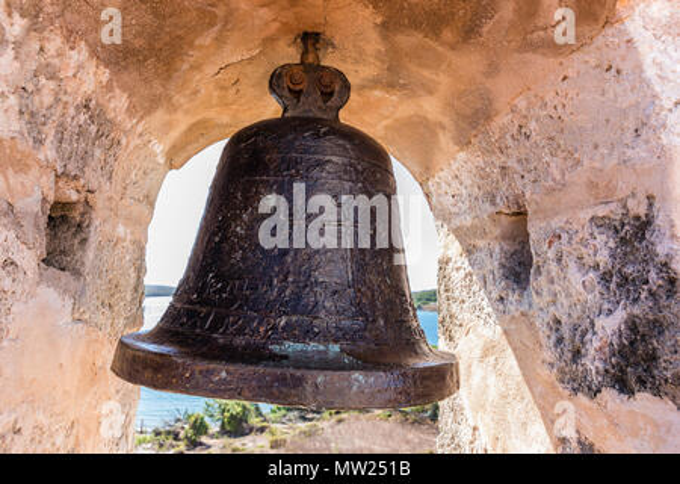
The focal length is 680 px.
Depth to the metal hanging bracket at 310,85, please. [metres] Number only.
1.403
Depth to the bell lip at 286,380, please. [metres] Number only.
1.014
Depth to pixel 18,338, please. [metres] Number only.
1.183
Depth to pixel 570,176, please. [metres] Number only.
1.319
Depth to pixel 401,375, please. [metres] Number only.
1.070
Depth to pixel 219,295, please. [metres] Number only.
1.186
